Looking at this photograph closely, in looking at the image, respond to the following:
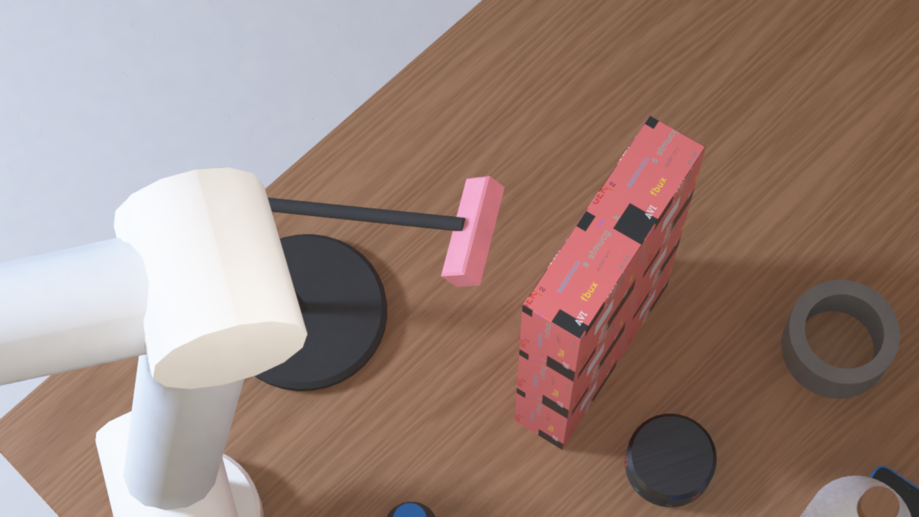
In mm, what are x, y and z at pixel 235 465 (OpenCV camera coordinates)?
(-212, 196, 1674)

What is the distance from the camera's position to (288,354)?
1178 millimetres

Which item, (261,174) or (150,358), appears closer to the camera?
(150,358)

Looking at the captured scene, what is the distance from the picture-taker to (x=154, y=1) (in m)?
2.896

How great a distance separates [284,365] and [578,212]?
1.108 ft

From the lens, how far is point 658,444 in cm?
167.7

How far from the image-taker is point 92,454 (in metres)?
1.715

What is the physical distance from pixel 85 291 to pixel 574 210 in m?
0.765

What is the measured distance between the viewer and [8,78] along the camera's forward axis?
284.5 cm

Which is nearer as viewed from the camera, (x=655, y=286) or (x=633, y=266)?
(x=633, y=266)

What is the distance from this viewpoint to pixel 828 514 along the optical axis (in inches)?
56.06

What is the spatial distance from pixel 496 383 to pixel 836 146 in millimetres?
436

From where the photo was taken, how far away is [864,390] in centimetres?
171.9

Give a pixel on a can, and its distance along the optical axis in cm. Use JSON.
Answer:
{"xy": [670, 460], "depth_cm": 167.2}

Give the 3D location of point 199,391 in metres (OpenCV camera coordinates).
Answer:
(-0.182, 0.094, 1.245)

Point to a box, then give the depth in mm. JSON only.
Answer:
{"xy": [604, 281], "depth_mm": 1428}

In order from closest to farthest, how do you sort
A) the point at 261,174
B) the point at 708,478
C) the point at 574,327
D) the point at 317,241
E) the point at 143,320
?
the point at 143,320 < the point at 574,327 < the point at 708,478 < the point at 317,241 < the point at 261,174

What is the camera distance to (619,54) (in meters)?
1.872

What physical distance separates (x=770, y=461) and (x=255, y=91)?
4.491ft
